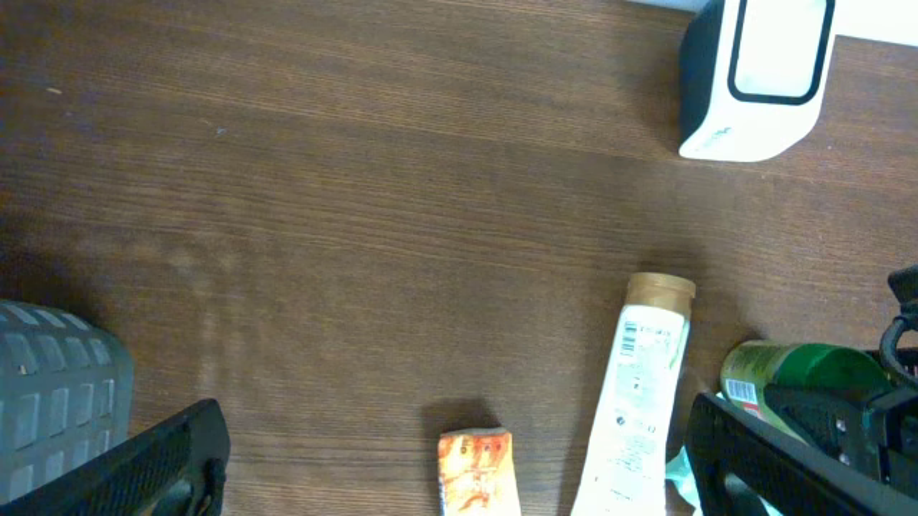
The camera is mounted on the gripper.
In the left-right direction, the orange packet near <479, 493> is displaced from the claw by 1.4 cm right.
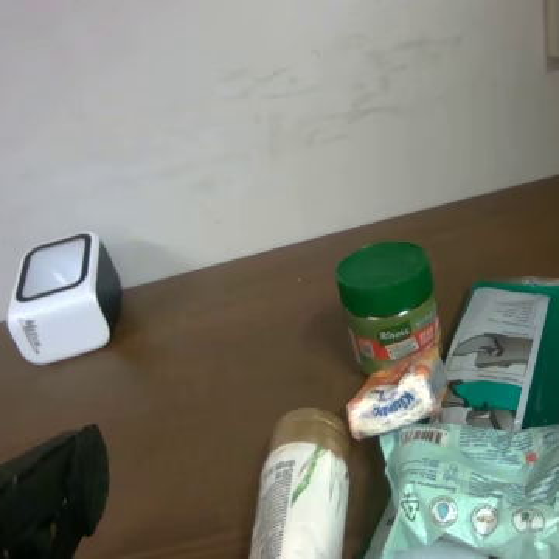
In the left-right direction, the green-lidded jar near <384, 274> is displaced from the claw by 2.6 cm right.
